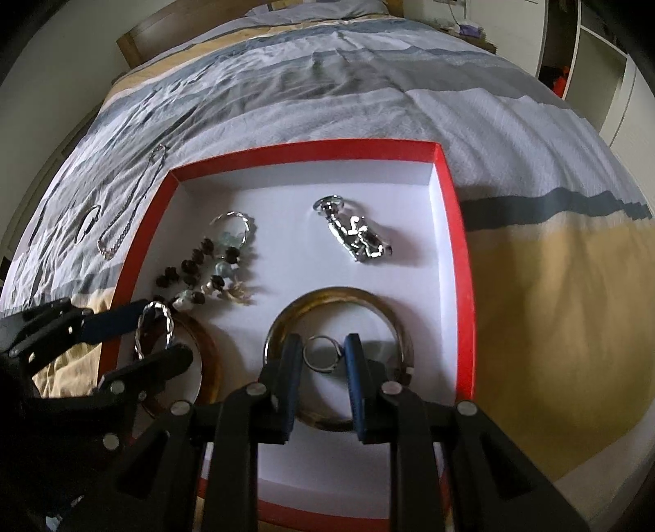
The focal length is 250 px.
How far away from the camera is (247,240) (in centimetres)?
16.4

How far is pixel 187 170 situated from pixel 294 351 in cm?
16.3

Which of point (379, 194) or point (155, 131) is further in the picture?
point (155, 131)

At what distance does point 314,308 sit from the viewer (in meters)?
0.14

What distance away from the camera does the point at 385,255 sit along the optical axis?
0.457ft

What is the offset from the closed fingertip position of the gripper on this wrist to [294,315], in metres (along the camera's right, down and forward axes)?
(-0.017, -0.015, 0.004)

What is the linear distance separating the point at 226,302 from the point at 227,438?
0.340ft

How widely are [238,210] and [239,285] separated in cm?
6.1

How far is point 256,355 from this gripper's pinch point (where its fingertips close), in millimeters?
39

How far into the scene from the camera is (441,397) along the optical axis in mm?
105

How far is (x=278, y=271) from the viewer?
0.15 metres

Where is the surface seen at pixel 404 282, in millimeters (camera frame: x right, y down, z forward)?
(45, 4, 135)

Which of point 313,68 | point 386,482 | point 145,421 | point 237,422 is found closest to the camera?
point 237,422

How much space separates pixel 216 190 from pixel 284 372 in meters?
0.16

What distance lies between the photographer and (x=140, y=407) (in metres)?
0.12

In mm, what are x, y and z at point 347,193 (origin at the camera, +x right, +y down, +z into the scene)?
(16, -56, 165)

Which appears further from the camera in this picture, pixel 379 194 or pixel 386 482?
pixel 379 194

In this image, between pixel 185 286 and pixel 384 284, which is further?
pixel 185 286

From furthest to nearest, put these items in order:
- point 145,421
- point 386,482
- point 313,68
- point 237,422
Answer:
point 313,68
point 145,421
point 386,482
point 237,422

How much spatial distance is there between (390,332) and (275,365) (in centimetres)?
6.2

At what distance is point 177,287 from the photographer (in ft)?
0.52

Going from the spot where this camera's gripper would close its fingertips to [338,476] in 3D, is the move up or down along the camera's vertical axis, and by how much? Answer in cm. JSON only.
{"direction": "down", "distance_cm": 6.5}

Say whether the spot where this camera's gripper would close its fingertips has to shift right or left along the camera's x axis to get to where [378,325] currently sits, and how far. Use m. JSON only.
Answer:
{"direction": "right", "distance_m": 0.028}

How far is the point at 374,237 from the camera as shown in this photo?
13.6 cm

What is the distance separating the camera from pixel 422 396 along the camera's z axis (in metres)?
0.11

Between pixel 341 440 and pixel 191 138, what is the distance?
1.133 ft

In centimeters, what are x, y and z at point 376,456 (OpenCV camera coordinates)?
(2.6, 8.9, 9.9)
